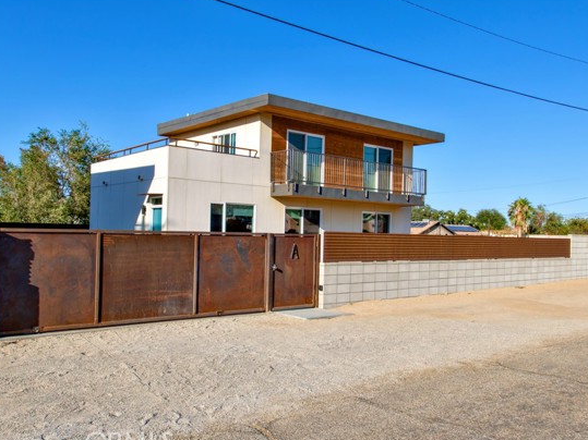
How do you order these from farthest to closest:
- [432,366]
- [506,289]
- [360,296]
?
[506,289]
[360,296]
[432,366]

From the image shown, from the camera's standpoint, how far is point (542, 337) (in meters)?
10.0

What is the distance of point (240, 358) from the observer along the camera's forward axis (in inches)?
298

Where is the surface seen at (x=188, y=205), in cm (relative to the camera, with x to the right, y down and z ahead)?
(-306, -43, 1511)

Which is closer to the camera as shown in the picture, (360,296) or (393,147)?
(360,296)

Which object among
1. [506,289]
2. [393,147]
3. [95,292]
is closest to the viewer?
[95,292]

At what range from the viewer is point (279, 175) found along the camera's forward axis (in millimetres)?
17258

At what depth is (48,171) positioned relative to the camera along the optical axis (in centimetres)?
2831

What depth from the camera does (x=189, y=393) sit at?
19.5ft

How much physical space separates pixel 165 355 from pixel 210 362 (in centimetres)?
73

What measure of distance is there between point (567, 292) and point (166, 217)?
541 inches

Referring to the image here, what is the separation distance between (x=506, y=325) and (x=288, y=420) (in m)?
7.70

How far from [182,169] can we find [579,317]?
11044mm

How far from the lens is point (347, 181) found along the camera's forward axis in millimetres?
19307

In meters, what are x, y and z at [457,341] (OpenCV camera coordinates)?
(2.91, 2.17, 9.38)

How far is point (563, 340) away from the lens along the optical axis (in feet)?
32.0

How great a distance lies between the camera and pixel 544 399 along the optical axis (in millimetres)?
6035

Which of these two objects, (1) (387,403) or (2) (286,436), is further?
(1) (387,403)

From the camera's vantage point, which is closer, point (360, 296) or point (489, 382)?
point (489, 382)

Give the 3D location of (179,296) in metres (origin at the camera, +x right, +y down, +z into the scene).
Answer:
(-2.20, 1.48, 10.01)

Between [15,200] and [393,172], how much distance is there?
17.6 meters

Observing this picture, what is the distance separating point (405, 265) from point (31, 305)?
31.2 feet

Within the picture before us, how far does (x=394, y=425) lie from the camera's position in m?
5.05
